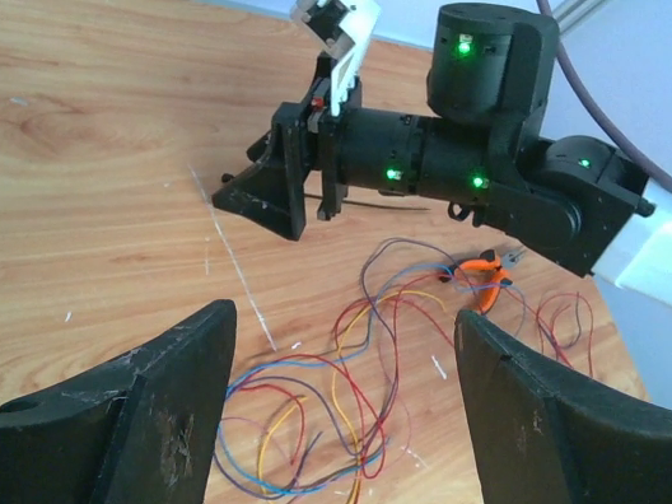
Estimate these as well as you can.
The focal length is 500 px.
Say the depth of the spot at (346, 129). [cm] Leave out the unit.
32.5
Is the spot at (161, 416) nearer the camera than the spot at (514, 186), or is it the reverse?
spot at (161, 416)
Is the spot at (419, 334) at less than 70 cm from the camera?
Yes
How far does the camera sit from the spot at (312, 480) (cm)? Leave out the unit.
36.4
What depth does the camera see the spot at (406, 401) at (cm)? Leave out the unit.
44.0
